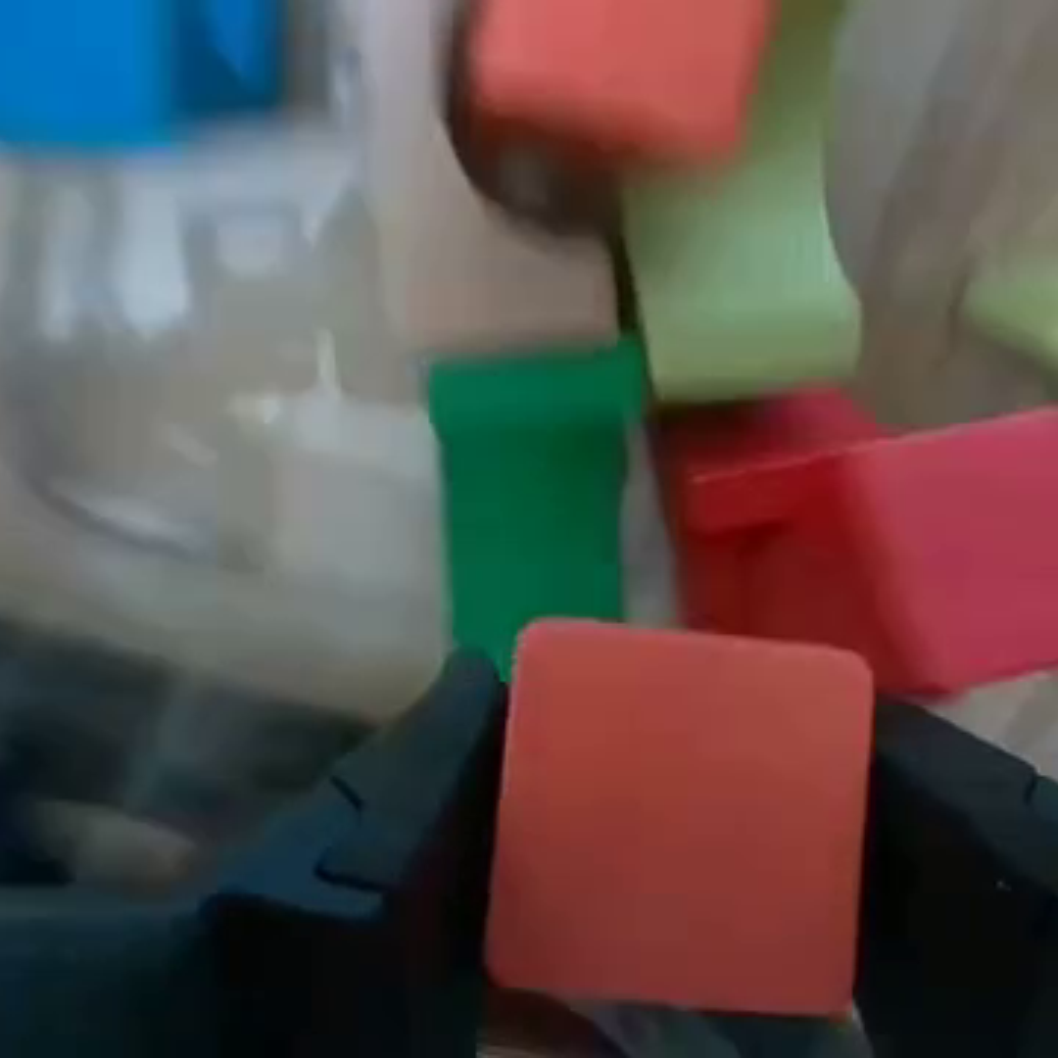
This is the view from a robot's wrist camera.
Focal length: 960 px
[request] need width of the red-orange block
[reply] 3.0 centimetres
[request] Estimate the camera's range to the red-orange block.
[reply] 7.8 centimetres
